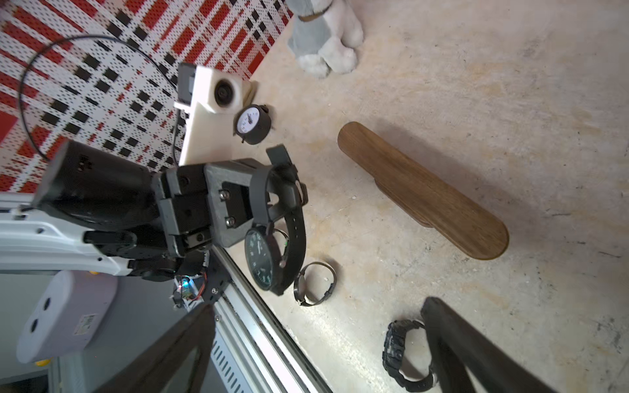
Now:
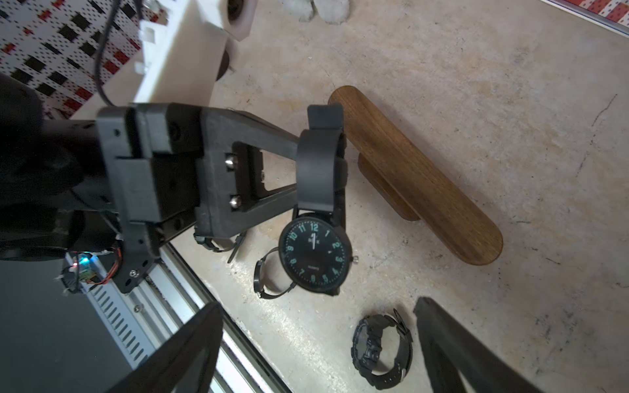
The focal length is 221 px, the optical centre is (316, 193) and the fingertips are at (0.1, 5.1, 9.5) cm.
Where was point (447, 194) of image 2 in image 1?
[444, 196]
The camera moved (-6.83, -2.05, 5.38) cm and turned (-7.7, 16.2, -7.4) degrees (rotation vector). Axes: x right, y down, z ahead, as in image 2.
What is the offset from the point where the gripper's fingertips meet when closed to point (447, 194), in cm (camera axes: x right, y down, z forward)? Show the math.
Same point in image 1: (444, 196)
Lens distortion: small
Corrected for the turn = (444, 196) rotated by (7.7, -16.2, 7.4) degrees = (371, 178)
Shift in x = 371 - 447 = -76 px
Pixels from centre = 371 - 316 = 55 px
Depth = (focal length * move right - pixels from centre * move ahead) / shift = (221 * (-6.83) - 55 * 5.38) / (-76) = (-1509.43 - 295.9) / (-76) = -1805.33 / (-76) = 23.8 cm
Right of the camera = (x - centre x) * depth / focal length = (447 - 316) * 23.8 / 221 = 14.1 cm
Down from the camera = (y - centre y) * depth / focal length = (194 - 193) * 23.8 / 221 = 0.1 cm
Offset = (right, down, depth) - fingertips = (14.1, 0.1, 23.8) - (0.1, 5.1, 9.5) = (14.0, -5.0, 14.3) cm
Between the fingers? no
